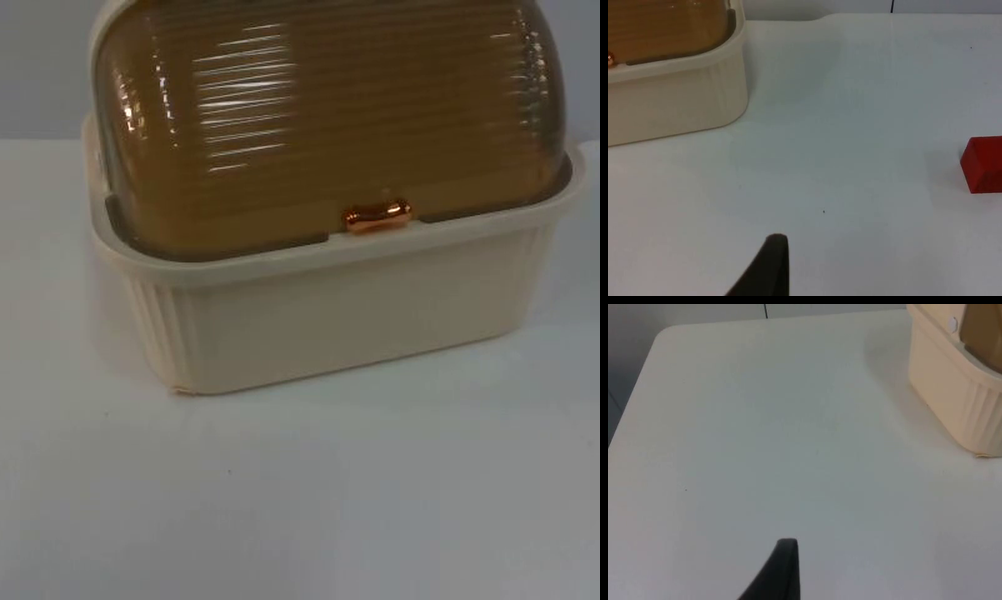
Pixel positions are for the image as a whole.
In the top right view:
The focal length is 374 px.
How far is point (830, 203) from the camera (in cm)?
45.8
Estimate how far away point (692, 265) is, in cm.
41.3
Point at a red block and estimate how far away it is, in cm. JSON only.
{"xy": [983, 164], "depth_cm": 43.3}
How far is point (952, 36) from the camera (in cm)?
67.9
